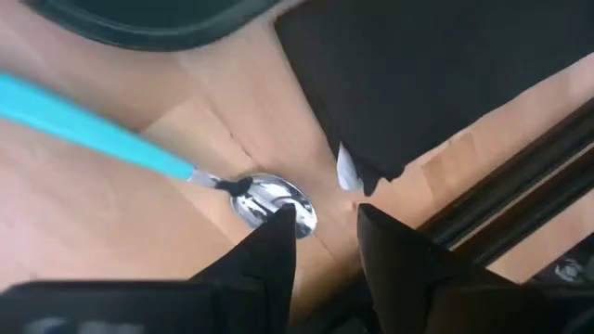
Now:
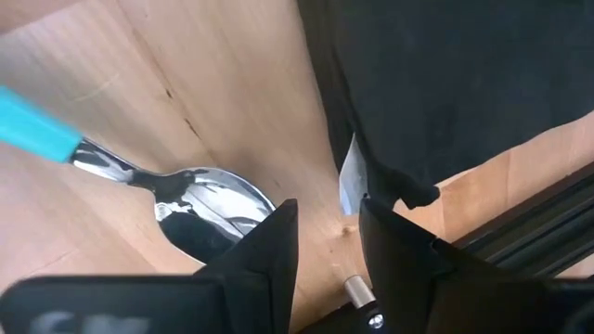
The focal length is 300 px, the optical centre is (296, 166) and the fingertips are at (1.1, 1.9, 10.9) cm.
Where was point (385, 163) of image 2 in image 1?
[366, 157]
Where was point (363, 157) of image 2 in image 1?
[350, 155]
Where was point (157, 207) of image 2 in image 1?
[231, 199]
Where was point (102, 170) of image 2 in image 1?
[201, 182]
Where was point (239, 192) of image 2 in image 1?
[279, 185]
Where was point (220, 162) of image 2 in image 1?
[265, 169]
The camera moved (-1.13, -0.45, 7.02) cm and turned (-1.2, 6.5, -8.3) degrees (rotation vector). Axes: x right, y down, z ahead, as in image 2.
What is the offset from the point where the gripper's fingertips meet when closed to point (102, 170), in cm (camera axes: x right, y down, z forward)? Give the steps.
In image 1: (201, 182)
Lens distortion: small
Without the rotation = (201, 182) rotated by (1.2, -6.5, 8.3) degrees = (161, 159)
Shift in x = 161 − 102 = 59 px
Pixels from centre = 161 − 296 = -135 px
Depth = (focal length × move right − pixels from centre × move ahead) / shift = (300 × (-1.13) − (-135) × 7.02) / 59 = (-339 − (-947.7)) / 59 = 608.7 / 59 = 10.3 cm
Right of the camera = (x − centre x) × depth / focal length = (102 − 296) × 10.3 / 300 = -6.7 cm
Down from the camera = (y − centre y) × depth / focal length = (170 − 166) × 10.3 / 300 = 0.1 cm
Offset = (right, down, depth) − fingertips = (-6.7, 0.1, 10.3) − (1.1, 1.9, 10.9) = (-7.8, -1.8, -0.6) cm
Between the fingers? no
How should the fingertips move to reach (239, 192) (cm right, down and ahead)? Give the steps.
In image 1: (279, 185)
Lens distortion: small
Without the rotation = (279, 185) rotated by (1.2, -6.5, 8.3) degrees = (242, 174)
Shift in y = 174 − 192 = -18 px
Pixels from centre = 174 − 166 = 8 px
Depth = (focal length × move down − pixels from centre × move ahead) / shift = (300 × (-0.45) − 8 × 7.02) / (-18) = (-135 − 56.16) / (-18) = -191.16 / (-18) = 10.6 cm
Right of the camera = (x − centre x) × depth / focal length = (239 − 296) × 10.6 / 300 = -2.0 cm
Down from the camera = (y − centre y) × depth / focal length = (192 − 166) × 10.6 / 300 = 0.9 cm
Offset = (right, down, depth) − fingertips = (-2.0, 0.9, 10.6) − (1.1, 1.9, 10.9) = (-3.1, -1.0, -0.3) cm
Between the fingers? maybe
